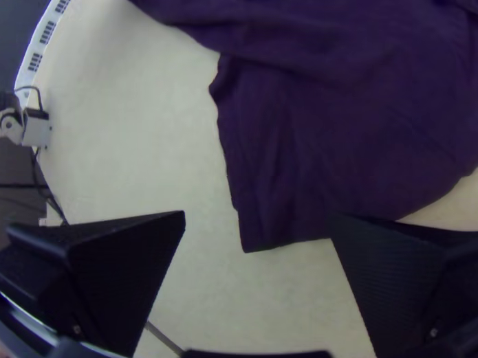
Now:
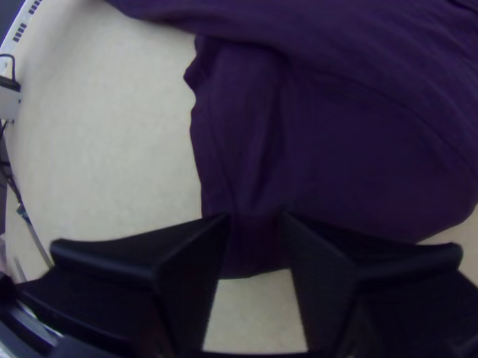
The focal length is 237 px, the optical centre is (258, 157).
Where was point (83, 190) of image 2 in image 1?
[126, 198]
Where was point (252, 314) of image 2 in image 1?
[268, 280]
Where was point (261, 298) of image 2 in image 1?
[274, 266]
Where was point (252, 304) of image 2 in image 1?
[267, 271]
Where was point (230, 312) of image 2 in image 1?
[251, 280]
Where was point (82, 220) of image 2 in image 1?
hidden
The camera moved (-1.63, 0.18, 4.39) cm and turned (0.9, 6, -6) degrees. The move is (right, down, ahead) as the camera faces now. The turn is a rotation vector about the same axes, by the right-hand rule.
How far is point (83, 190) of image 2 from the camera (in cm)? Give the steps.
Same point in image 1: (126, 198)
Lens distortion: too large to triangulate
Depth ≈ 16.6 cm
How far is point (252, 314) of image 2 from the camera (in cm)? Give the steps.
Same point in image 1: (268, 280)
Lens distortion: too large to triangulate
Depth ≈ 12.6 cm
